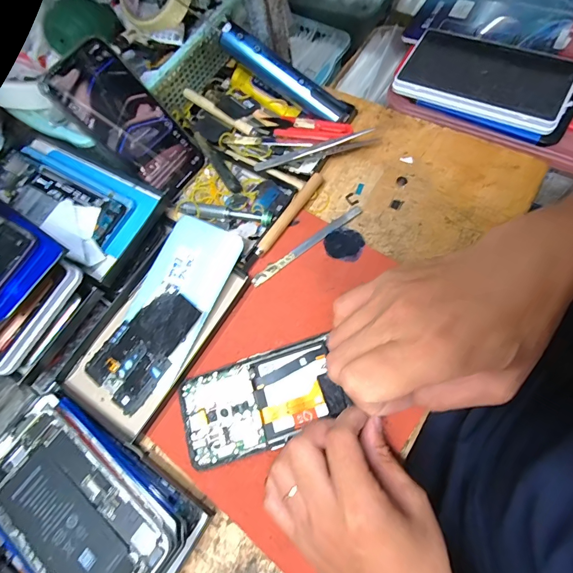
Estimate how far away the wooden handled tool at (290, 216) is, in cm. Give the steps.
Opposite edges: (320, 174), (256, 254)
True size across the line of sight ≈ 10.2 cm
Apparent size = √((320 - 256)² + (254 - 174)²) = 102 px
Focal length ≈ 380 px
Distance from the camera = focal length × true size / apparent size = 380 × 10.2 / 102 = 38.0 cm
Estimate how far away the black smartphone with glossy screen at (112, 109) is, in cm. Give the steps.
Opposite edges: (63, 57), (189, 182)
True size across the line of sight ≈ 17.8 cm
Apparent size = √((189 - 63)² + (182 - 57)²) = 177 px
Distance from the camera = focal length × true size / apparent size = 380 × 17.8 / 177 = 38.2 cm
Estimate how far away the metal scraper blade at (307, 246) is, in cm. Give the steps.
Opposite edges: (252, 284), (359, 207)
True size across the line of sight ≈ 12.9 cm
Apparent size = √((359 - 252)² + (284 - 207)²) = 132 px
Distance from the camera = focal length × true size / apparent size = 380 × 12.9 / 132 = 37.1 cm
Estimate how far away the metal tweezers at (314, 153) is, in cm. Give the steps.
Opposite edges: (253, 166), (373, 131)
True size across the line of sight ≈ 13.1 cm
Apparent size = √((373 - 253)² + (166 - 131)²) = 125 px
Distance from the camera = focal length × true size / apparent size = 380 × 13.1 / 125 = 39.8 cm
